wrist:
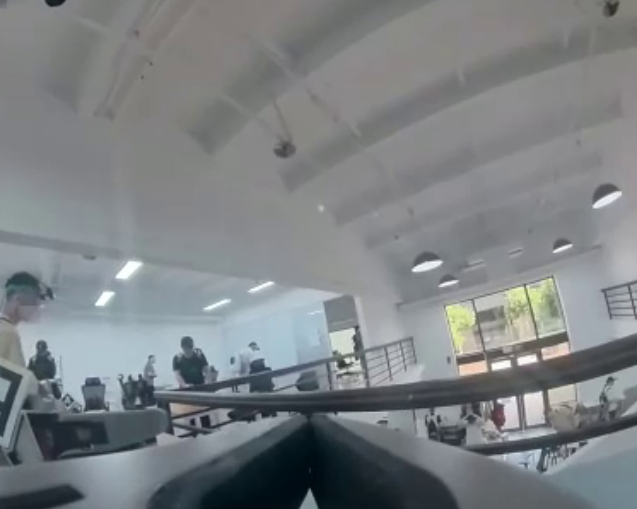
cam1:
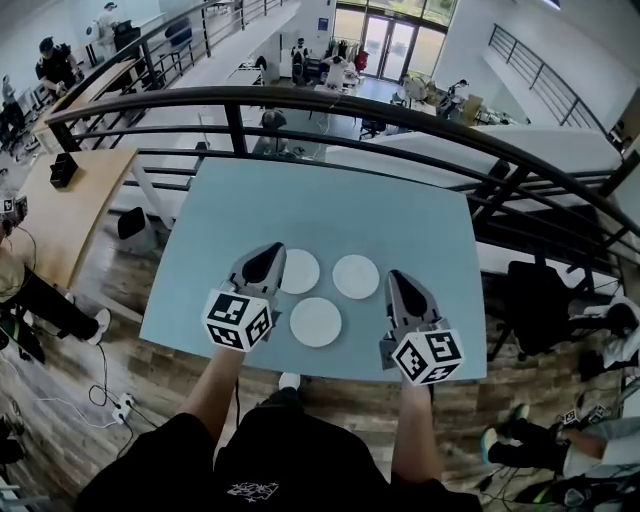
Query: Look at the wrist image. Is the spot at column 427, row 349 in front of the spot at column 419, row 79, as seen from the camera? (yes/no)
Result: no
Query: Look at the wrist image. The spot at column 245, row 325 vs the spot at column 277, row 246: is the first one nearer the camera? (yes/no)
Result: no
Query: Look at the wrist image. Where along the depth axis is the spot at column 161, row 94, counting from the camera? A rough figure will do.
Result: 2.2 m
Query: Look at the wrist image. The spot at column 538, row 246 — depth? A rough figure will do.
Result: 5.2 m
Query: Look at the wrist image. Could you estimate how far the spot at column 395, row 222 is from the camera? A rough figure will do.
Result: 5.6 m
